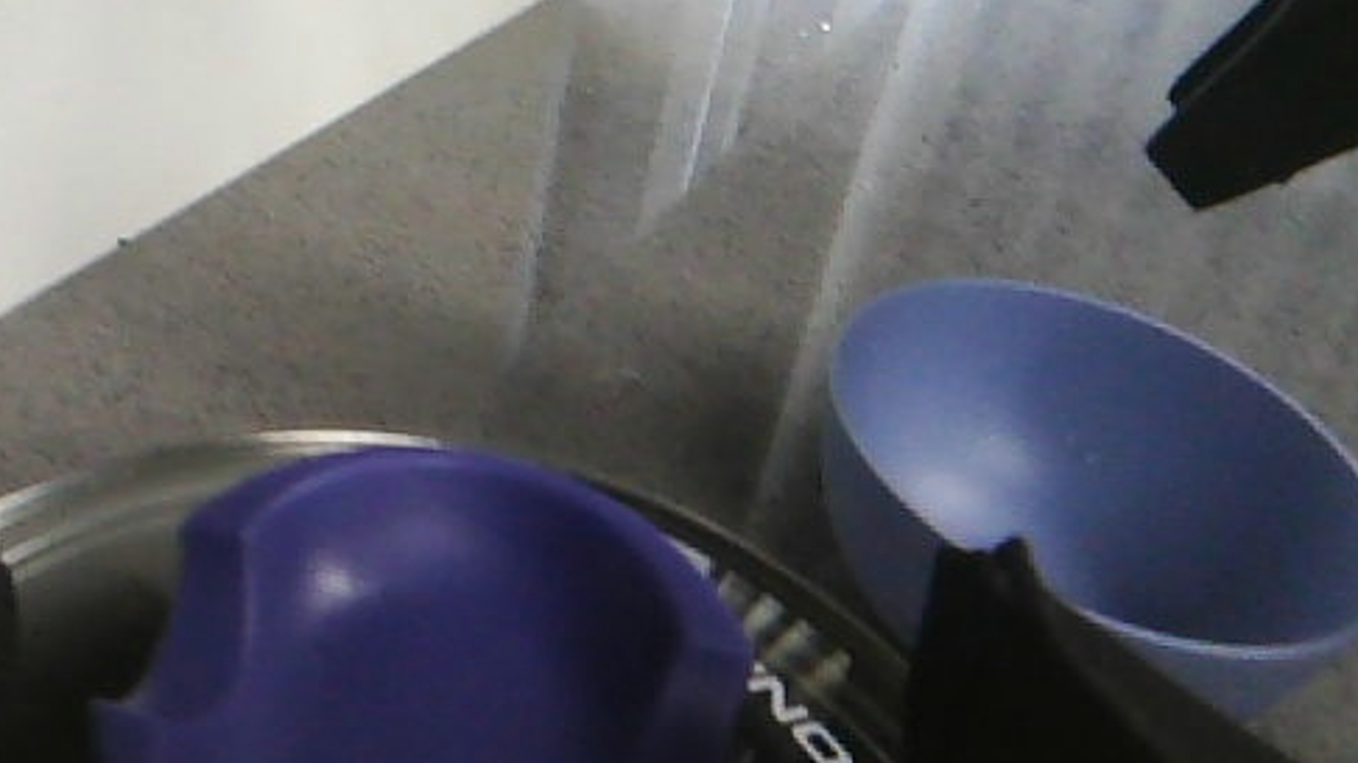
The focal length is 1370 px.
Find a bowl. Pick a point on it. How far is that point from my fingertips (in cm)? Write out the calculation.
Where the fingertips would meet: pixel (471, 637), depth: about 11.6 cm
Bowl: pixel (423, 733), depth: about 13.2 cm
Forward = object depth - fingertip depth = 13.2 - 11.6 = 1.6 cm
Right of the fingertips: about -0.5 cm
Down from the fingertips: about 1.3 cm
Straight-line distance = sqrt(forward^2 + right^2 + down^2) = sqrt(1.6^2 + (-0.5)^2 + 1.3^2) = 2.1 cm
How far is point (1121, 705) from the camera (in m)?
0.088
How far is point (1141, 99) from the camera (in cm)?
73.6
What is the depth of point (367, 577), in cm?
14.1
